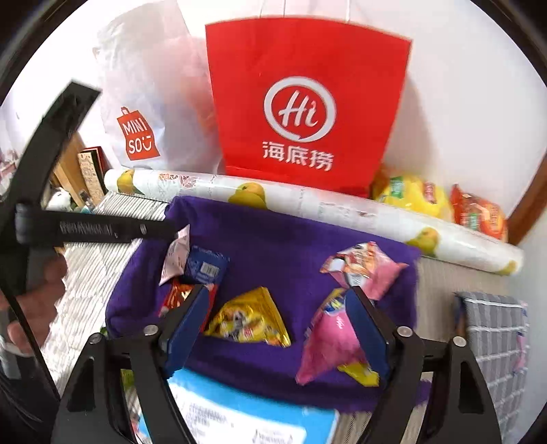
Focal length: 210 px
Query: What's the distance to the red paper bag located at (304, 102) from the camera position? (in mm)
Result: 202 millimetres.
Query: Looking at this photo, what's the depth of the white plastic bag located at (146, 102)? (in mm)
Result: 205 millimetres.
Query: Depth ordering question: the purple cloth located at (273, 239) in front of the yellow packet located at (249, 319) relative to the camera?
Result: Nope.
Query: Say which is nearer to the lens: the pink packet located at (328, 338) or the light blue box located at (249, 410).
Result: The light blue box.
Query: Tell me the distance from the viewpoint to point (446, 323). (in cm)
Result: 20.6 centimetres.
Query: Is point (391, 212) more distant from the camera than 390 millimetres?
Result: Nope.
